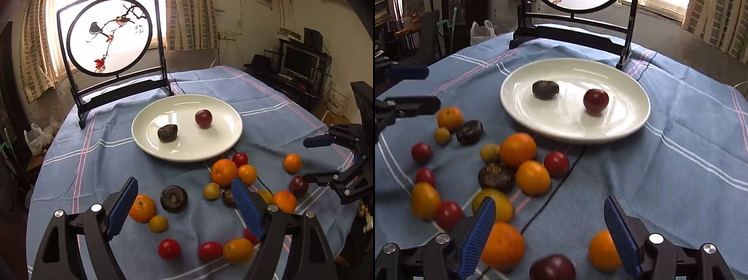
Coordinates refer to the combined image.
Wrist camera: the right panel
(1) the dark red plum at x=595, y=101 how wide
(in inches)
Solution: Looks like 1.5in.
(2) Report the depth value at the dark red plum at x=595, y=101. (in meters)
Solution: Depth: 0.290m.
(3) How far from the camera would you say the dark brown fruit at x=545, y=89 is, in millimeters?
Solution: 322mm.
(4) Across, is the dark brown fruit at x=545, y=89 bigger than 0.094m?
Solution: No.
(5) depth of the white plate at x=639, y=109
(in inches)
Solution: Depth: 11.9in.
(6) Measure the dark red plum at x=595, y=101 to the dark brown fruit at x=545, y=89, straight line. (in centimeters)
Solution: ~8.7cm
